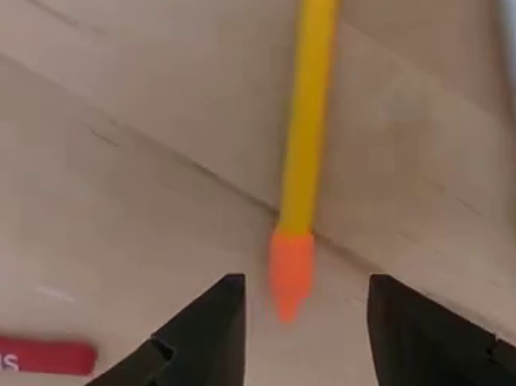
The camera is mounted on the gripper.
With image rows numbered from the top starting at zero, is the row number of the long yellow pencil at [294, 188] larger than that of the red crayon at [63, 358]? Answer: No.
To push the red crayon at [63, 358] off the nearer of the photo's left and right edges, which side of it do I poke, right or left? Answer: Right.
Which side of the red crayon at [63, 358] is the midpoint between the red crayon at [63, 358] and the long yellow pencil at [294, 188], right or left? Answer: Right.
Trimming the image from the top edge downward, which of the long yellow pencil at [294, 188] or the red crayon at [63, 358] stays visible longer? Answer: The red crayon.
